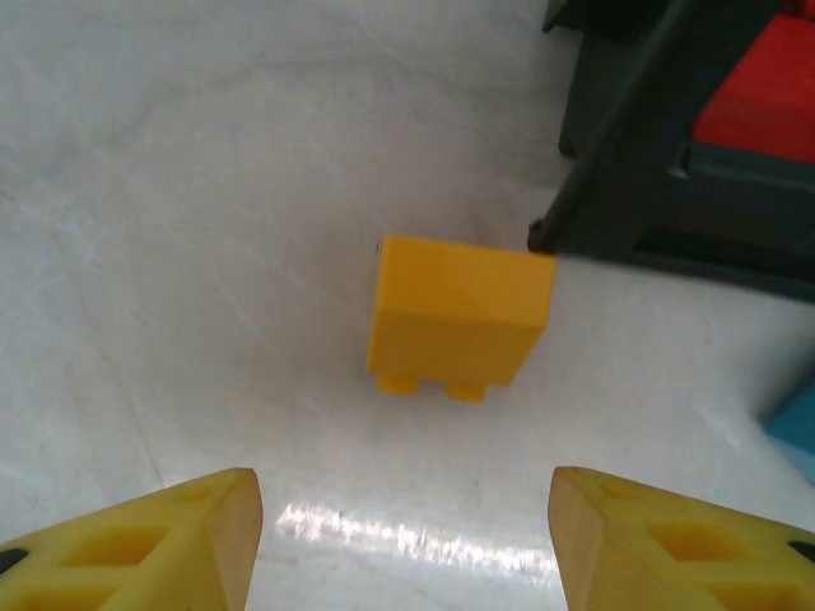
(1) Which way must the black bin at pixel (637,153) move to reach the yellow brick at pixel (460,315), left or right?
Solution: left
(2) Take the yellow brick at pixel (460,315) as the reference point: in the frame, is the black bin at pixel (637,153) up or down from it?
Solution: up
